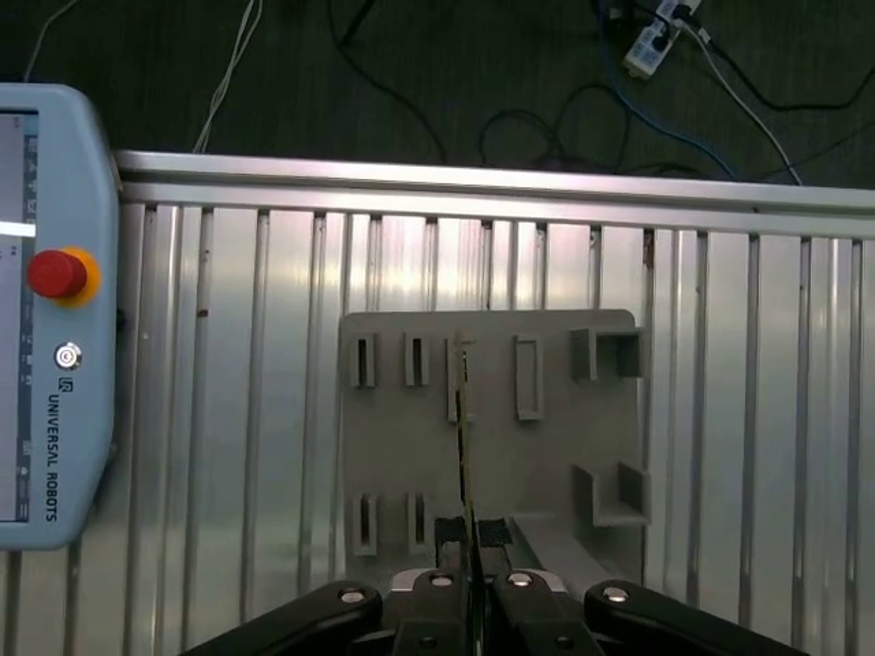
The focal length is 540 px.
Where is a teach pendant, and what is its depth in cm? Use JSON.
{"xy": [41, 313], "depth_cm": 33.8}
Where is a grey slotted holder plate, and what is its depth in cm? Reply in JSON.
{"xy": [548, 450], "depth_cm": 37.9}
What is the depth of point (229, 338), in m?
0.381
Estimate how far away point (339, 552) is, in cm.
37.8
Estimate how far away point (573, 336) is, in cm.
37.6
